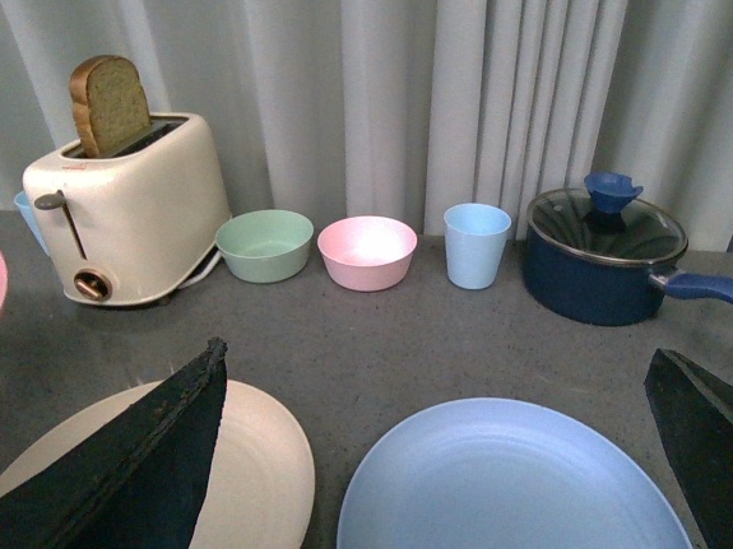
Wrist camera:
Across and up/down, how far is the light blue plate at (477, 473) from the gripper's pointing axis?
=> Right by 0.057 m / down by 0.270 m
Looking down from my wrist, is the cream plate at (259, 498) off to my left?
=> Yes
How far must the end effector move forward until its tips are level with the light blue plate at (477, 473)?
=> 0.172 m
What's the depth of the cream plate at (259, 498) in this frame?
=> 0.362 m
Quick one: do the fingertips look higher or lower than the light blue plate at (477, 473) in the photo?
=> Higher
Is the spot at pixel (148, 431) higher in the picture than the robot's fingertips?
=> No
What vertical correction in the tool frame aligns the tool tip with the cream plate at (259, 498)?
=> Down by 0.266 m
